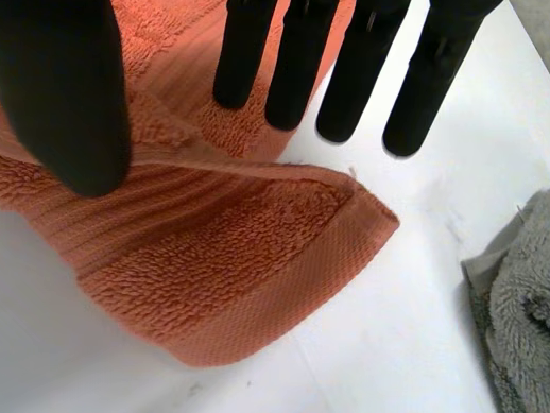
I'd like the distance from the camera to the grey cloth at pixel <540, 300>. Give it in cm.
23.2 centimetres
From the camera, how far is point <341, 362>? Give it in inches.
8.2 inches
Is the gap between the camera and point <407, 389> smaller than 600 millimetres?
Yes
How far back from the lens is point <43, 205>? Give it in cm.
13.9 centimetres
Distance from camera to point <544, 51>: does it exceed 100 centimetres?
No
